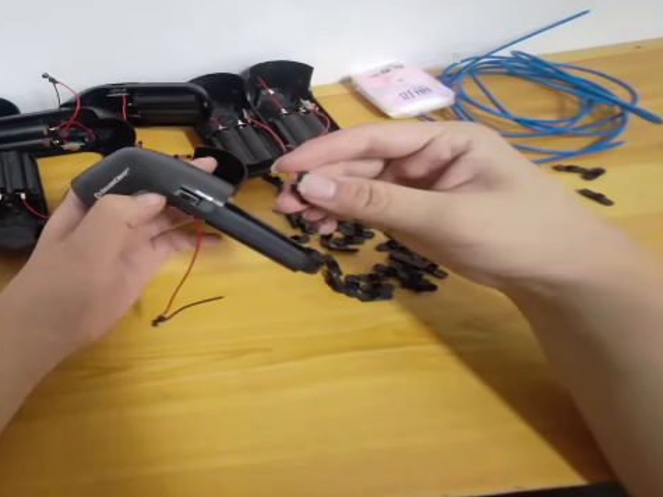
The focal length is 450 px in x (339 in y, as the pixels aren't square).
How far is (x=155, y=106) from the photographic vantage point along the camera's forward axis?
13.67 inches

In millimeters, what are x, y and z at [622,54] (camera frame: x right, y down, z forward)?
(267, -258, 567)

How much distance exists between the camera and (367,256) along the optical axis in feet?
1.19

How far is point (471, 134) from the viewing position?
231 mm

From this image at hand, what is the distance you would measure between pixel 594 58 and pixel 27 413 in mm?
643

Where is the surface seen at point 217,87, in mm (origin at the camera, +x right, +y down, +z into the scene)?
(-87, -189, 383)

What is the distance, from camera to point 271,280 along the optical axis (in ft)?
1.10

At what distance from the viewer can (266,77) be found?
419mm

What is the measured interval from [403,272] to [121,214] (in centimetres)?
22.0

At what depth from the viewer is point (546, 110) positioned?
19.81 inches

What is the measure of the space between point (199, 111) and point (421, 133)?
20.2 centimetres

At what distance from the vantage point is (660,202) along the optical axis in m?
0.45

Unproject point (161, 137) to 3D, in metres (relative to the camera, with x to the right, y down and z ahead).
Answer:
(-0.139, -0.129, 0.380)

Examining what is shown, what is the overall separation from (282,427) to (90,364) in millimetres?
114

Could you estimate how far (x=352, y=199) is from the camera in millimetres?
213

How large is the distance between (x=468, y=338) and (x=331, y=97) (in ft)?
0.95

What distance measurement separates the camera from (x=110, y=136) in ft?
1.19

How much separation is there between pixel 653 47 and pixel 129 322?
0.62 meters
